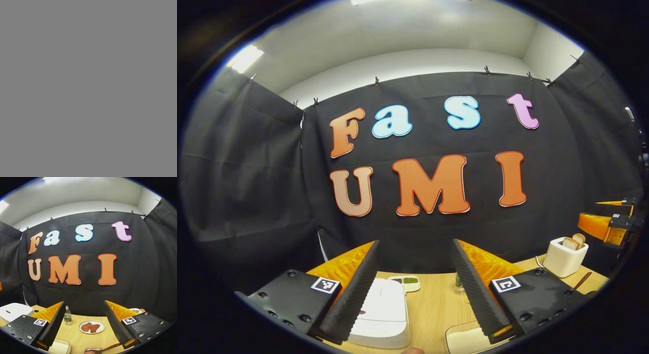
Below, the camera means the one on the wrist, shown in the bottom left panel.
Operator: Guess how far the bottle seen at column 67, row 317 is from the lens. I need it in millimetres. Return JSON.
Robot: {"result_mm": 445}
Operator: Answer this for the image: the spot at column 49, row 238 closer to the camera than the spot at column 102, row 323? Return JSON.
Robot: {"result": false}
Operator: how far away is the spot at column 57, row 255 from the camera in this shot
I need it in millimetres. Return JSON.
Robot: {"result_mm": 751}
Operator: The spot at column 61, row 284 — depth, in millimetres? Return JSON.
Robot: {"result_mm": 732}
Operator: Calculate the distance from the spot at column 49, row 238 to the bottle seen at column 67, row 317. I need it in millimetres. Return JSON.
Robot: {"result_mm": 904}
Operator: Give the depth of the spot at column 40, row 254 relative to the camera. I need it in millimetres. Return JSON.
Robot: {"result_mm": 777}
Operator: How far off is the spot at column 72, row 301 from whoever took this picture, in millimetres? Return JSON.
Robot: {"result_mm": 700}
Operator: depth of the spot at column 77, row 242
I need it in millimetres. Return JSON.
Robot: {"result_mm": 746}
